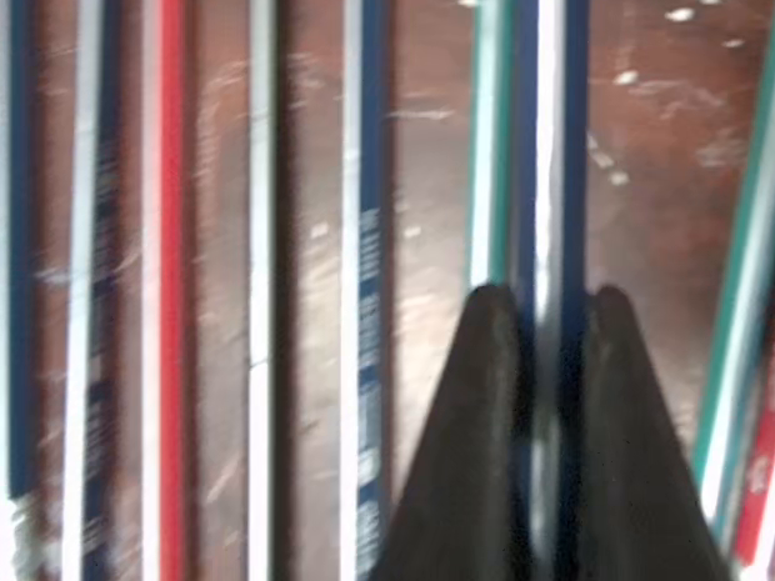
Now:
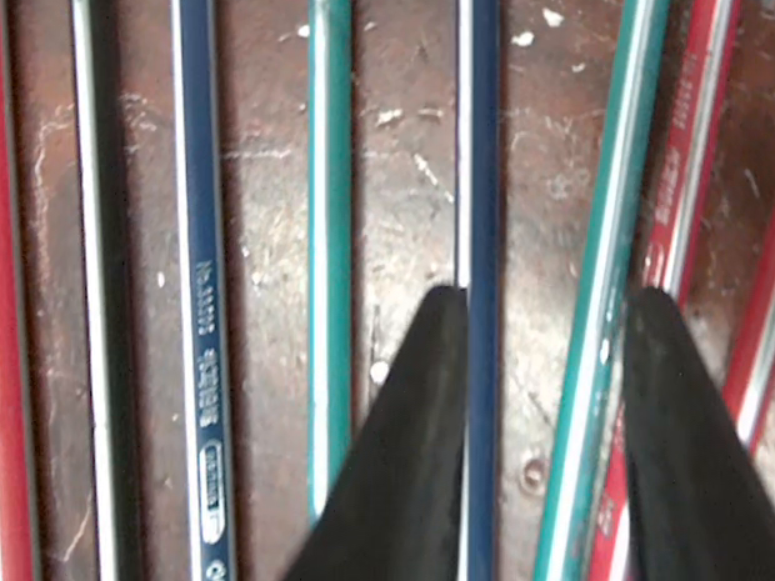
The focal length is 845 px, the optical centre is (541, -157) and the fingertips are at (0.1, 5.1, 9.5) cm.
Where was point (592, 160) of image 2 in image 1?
[745, 131]
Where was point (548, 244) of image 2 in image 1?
[700, 208]
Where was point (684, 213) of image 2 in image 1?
out of view
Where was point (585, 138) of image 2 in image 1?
[738, 110]
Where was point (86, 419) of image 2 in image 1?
[242, 360]
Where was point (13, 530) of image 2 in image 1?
[166, 466]
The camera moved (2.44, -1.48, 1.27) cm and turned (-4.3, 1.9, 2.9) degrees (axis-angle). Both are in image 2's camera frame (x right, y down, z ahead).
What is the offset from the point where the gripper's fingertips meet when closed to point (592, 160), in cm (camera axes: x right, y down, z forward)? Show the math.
Same point in image 1: (745, 131)
Lens distortion: small
Corrected for the turn = (745, 131) rotated by (4.3, -1.9, -2.9) degrees = (724, 50)
Shift in x = 724 - 592 = 132 px
Pixels from centre = 724 - 541 = 183 px
Depth = (focal length * move right - pixels from centre * move ahead) / shift = (845 * 2.44 - 183 * 1.27) / 132 = (2061.8 - 232.41) / 132 = 1829.39 / 132 = 13.9 cm
Right of the camera ~ 0.8 cm
Down from the camera ~ 4.9 cm
From the fingertips = (right, down, depth) - fingertips = (0.8, 4.9, 13.9) - (0.1, 5.1, 9.5) = (0.7, -0.2, 4.4) cm
Between the fingers? no
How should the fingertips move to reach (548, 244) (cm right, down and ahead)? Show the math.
Same point in image 1: (700, 208)
Lens distortion: small
Corrected for the turn = (700, 208) rotated by (4.3, -1.9, -2.9) degrees = (683, 126)
Shift in x = 683 - 548 = 135 px
Pixels from centre = 683 - 541 = 142 px
Depth = (focal length * move right - pixels from centre * move ahead) / shift = (845 * 2.44 - 142 * 1.27) / 135 = (2061.8 - 180.34) / 135 = 1881.46 / 135 = 13.9 cm
Right of the camera ~ 0.1 cm
Down from the camera ~ 6.2 cm
From the fingertips = (right, down, depth) - fingertips = (0.1, 6.2, 13.9) - (0.1, 5.1, 9.5) = (0.0, 1.1, 4.4) cm
Between the fingers? no
